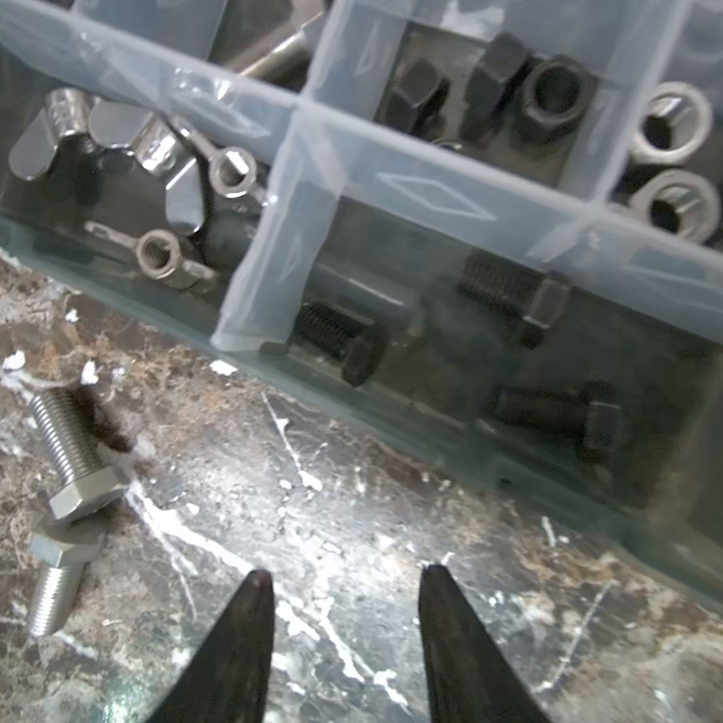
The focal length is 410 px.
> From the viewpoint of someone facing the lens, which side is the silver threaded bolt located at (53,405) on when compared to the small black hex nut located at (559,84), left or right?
right
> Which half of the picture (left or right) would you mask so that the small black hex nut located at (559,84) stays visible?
left
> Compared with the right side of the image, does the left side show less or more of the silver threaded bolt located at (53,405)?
more
